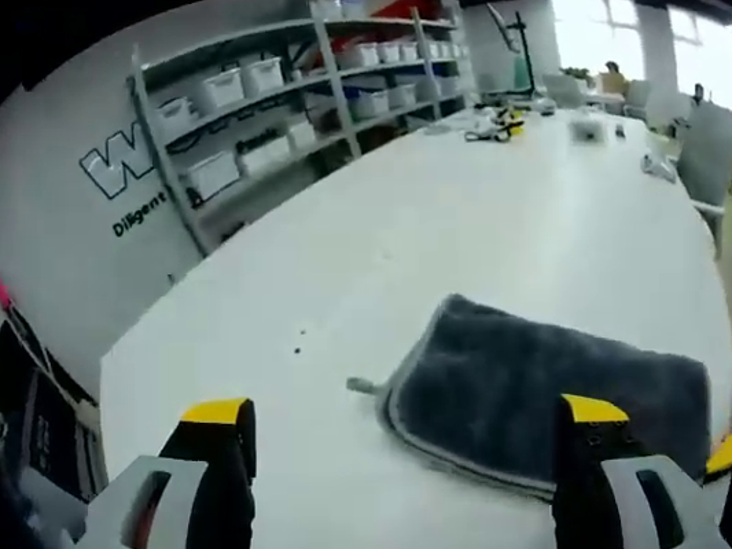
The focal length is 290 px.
1. What distance separates the white table @ (368, 247) from the camera? Report lengths in m. Round it.
0.57m
2. What distance separates the spot at (469, 158) from the camera? Report lengths in m. Round it.
0.83m
3. What distance separates the spot at (324, 448) from the camera? Report lengths in m. Round it.
0.28m
4. What distance separates the spot at (400, 287) from the camera? Report lengths in m. Round it.
0.45m
5. What distance separates the spot at (469, 139) from the camera? Report lengths in m. Round it.
1.00m
6. What distance separates the folded dark grey towel @ (547, 391) from the camera? Report lengths in m. Round it.
0.21m
7. Please give distance of the white table @ (368, 247) from the folded dark grey towel @ (547, 391). Report lengths in m. Round it.
0.42m
